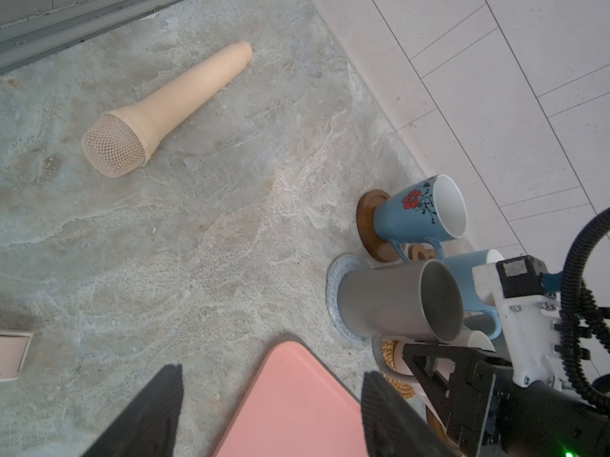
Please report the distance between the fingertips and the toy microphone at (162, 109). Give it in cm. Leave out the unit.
24.8
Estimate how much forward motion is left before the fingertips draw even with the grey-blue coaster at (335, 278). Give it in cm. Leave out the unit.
24.7
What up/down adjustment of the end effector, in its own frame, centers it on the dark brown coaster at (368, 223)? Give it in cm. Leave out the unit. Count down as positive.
13.0
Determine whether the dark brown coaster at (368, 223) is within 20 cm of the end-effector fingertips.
No
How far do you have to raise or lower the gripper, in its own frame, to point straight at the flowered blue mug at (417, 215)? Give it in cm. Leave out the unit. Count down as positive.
9.0
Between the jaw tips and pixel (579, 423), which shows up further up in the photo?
The jaw tips
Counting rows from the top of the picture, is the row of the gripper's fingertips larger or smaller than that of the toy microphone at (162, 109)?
Larger
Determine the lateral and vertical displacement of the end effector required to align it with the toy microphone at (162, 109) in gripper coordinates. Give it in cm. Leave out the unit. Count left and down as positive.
(9.9, -4.4)
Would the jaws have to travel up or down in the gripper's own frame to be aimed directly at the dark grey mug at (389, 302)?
down
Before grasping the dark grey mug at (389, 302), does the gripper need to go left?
No
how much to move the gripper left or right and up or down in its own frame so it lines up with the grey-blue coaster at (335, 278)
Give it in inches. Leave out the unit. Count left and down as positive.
(-3.4, 6.3)
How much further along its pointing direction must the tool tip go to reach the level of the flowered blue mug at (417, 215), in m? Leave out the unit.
0.277
